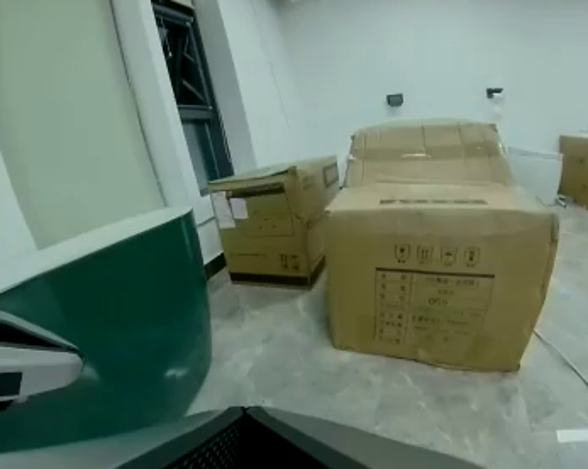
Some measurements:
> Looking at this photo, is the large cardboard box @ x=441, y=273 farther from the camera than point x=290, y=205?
no
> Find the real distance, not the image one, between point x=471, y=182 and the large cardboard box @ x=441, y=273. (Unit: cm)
37.9 centimetres
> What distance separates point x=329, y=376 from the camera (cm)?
66.6 centimetres
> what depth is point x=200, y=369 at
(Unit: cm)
65.0 centimetres
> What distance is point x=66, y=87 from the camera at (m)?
0.834 metres
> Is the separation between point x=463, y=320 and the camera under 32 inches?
yes
